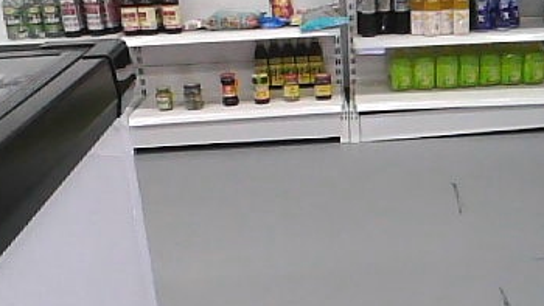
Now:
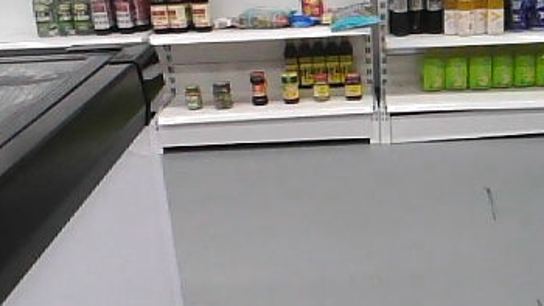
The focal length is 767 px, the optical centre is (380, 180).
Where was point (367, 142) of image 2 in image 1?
[337, 140]
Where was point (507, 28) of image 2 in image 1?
[472, 28]
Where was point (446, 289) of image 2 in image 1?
[413, 280]
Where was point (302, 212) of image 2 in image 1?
[273, 208]
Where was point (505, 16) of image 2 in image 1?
[471, 16]
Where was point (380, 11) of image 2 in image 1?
[348, 12]
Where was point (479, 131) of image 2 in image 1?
[446, 128]
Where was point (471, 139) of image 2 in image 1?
[439, 136]
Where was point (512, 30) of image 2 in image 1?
[477, 30]
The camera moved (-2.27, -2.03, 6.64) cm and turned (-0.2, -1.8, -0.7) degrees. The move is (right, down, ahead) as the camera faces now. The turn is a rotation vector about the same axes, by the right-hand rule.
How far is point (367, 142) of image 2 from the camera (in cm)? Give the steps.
Same point in image 1: (337, 140)
Lens distortion: small
Corrected for the turn = (337, 140) rotated by (0.2, 1.8, 0.7) degrees = (362, 137)
Shift in x = 362 - 367 = -5 px, too small to triangulate
Depth ≈ 318.8 cm
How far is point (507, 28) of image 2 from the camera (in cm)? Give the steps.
Same point in image 1: (472, 28)
Lens distortion: small
Corrected for the turn = (472, 28) rotated by (0.2, 1.8, 0.7) degrees = (498, 26)
Shift in x = 498 - 507 = -9 px, too small to triangulate
Depth ≈ 318.4 cm
